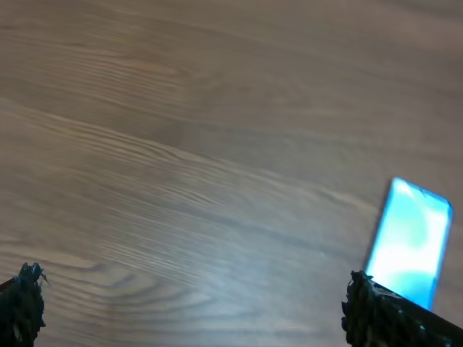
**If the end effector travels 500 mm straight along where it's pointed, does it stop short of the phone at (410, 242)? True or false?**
False.

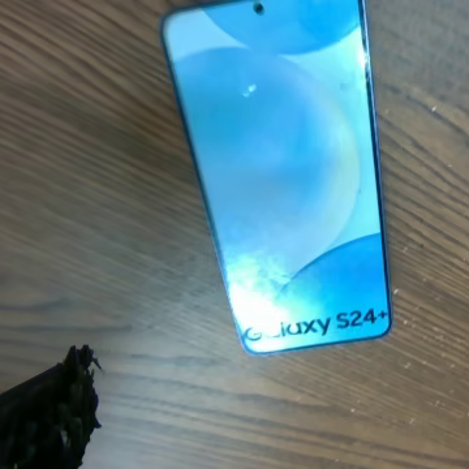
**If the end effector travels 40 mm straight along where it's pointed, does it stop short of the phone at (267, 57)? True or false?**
True.

